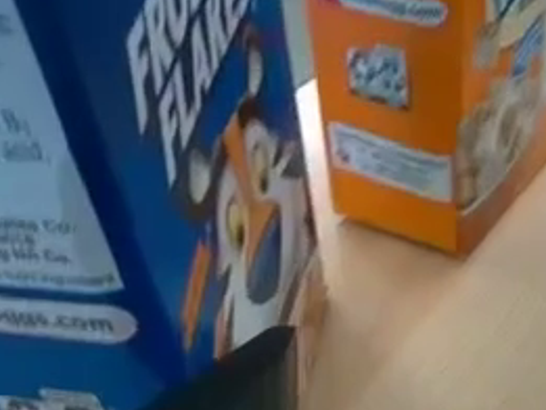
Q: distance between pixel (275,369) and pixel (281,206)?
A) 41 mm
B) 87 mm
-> A)
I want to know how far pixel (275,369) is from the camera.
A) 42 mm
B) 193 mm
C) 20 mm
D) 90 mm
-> D)
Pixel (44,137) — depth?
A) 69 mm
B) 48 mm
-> A)
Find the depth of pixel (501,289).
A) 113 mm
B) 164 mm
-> B)
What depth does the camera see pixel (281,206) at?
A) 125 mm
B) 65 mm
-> A)
